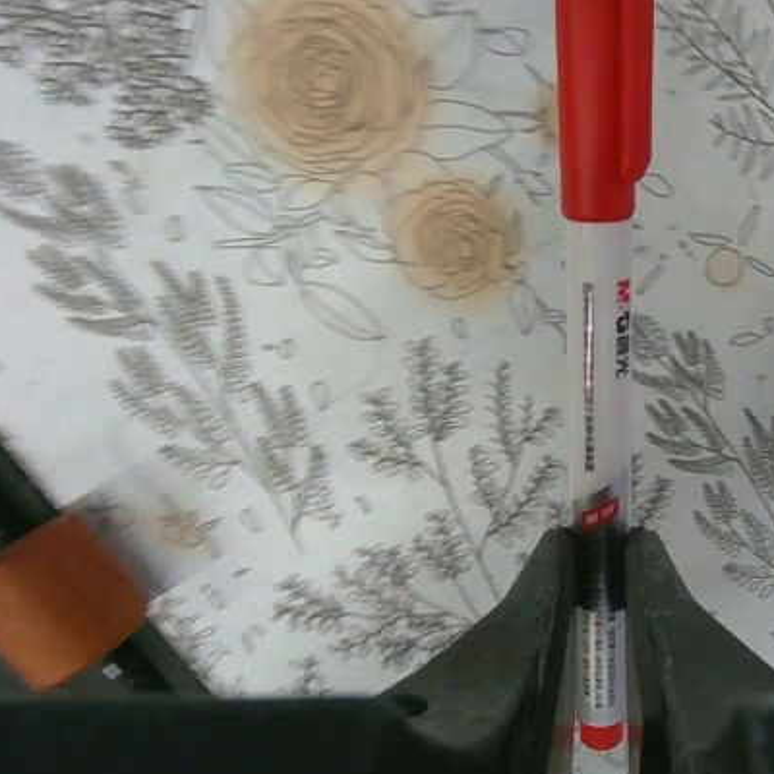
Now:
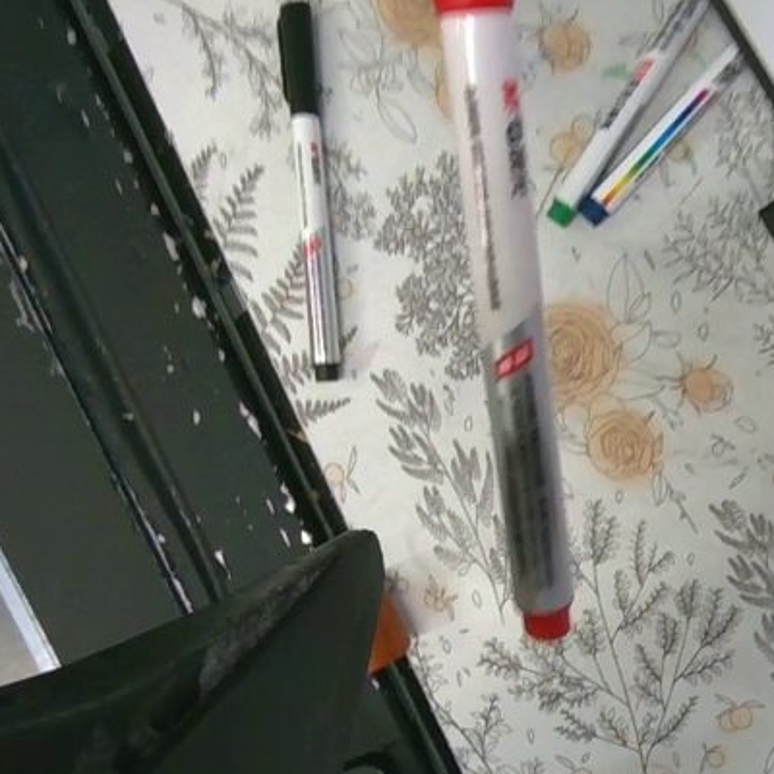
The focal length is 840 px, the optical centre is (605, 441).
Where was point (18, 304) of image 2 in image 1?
out of view
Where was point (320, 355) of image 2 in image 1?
out of view
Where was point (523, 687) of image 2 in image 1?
[352, 640]
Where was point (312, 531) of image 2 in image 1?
out of view
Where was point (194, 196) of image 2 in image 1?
out of view
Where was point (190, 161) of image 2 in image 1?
out of view
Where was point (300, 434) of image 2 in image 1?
out of view
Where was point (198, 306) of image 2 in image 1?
out of view
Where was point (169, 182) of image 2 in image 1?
out of view
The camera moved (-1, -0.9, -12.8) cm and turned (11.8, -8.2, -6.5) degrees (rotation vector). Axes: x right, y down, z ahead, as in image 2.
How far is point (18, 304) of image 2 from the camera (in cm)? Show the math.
Match in image 1: out of view, so can't triangulate
Estimated depth ≈ 32.6 cm
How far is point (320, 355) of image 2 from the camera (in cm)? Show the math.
Match in image 1: out of view, so can't triangulate
Estimated depth ≈ 32.1 cm
